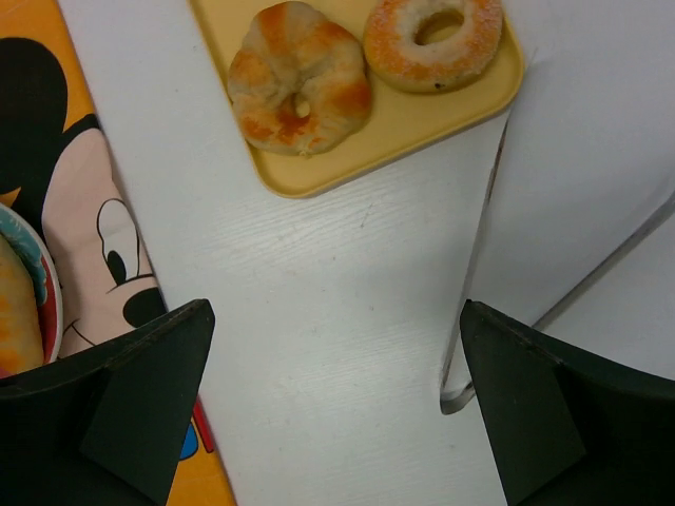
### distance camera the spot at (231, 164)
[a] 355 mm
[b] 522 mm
a

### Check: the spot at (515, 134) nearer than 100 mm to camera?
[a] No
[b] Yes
a

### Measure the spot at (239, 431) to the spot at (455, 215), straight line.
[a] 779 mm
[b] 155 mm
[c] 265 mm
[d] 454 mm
c

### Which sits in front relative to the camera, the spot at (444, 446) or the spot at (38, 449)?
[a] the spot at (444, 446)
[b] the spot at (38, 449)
b

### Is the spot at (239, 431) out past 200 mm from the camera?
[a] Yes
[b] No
a

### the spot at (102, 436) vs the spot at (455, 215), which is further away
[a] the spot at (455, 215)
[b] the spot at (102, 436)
a

